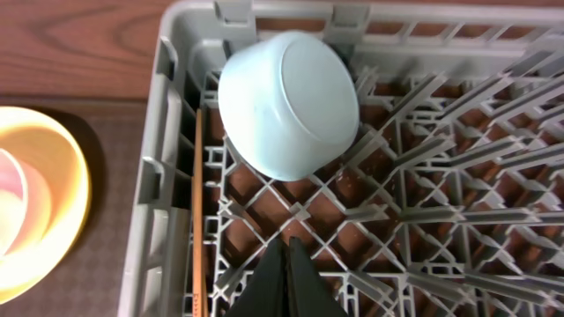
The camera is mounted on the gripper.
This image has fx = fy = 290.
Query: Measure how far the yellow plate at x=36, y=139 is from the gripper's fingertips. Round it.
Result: About 32 cm straight-line.
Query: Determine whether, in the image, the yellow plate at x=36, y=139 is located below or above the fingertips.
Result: In the image, the yellow plate at x=36, y=139 is above the fingertips.
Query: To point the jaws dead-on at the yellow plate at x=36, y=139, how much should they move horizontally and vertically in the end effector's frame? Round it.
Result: Move 25 cm left and 3 cm down.
